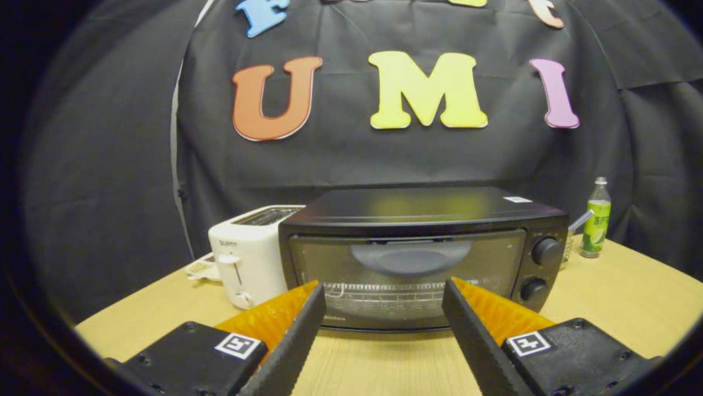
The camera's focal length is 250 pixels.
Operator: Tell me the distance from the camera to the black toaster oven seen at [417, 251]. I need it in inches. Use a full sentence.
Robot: The depth of the black toaster oven seen at [417, 251] is 8.9 inches.
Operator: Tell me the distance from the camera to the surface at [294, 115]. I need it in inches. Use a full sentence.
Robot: The depth of the surface at [294, 115] is 27.5 inches.
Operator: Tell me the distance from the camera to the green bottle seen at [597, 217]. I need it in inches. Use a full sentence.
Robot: The depth of the green bottle seen at [597, 217] is 12.9 inches.
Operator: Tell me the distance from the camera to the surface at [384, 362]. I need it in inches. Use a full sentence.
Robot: The depth of the surface at [384, 362] is 9.0 inches.
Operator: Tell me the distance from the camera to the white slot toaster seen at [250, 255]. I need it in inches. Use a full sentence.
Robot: The depth of the white slot toaster seen at [250, 255] is 12.2 inches.
